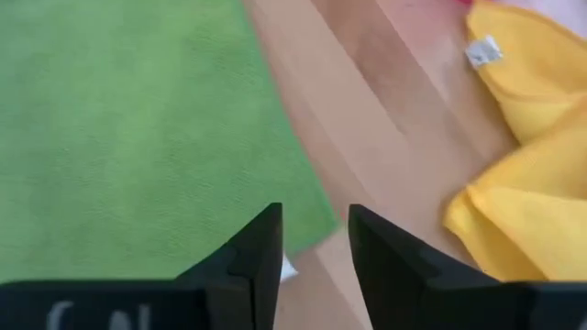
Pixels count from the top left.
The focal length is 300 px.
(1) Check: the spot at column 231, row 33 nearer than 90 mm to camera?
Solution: No
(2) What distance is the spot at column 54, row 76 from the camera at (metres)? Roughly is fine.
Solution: 0.16 m
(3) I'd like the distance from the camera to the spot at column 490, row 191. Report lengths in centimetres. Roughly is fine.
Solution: 19 cm
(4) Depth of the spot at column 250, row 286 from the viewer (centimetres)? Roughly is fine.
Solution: 6 cm
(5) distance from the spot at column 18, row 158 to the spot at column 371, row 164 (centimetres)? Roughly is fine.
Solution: 20 cm
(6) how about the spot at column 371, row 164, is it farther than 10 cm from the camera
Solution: Yes
